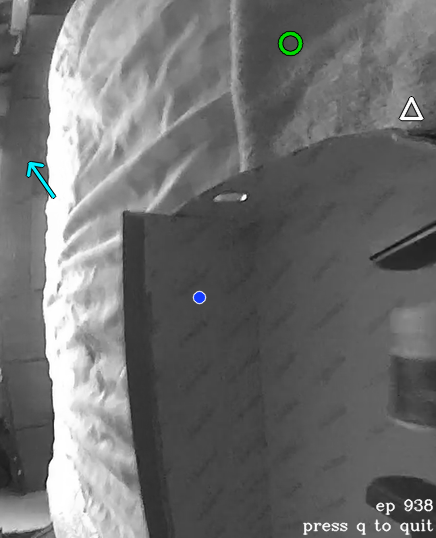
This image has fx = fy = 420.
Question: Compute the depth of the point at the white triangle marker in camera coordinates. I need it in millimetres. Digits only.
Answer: 170

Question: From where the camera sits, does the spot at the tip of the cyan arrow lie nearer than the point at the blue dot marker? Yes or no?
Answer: no

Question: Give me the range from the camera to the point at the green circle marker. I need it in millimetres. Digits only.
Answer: 230

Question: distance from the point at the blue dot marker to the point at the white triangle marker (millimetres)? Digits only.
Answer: 145

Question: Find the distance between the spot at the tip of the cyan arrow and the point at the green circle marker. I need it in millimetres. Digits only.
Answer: 2269

